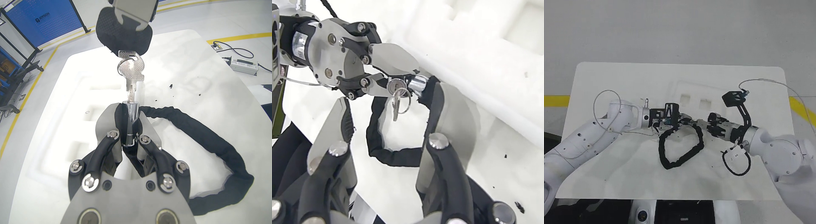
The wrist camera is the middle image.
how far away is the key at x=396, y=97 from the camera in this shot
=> Along the camera's viewing axis, the key at x=396, y=97 is 7.5 inches out.
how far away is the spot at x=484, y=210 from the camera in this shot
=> Along the camera's viewing axis, the spot at x=484, y=210 is 2.9 inches out.
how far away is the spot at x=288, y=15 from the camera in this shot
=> Along the camera's viewing axis, the spot at x=288, y=15 is 8.0 inches out.
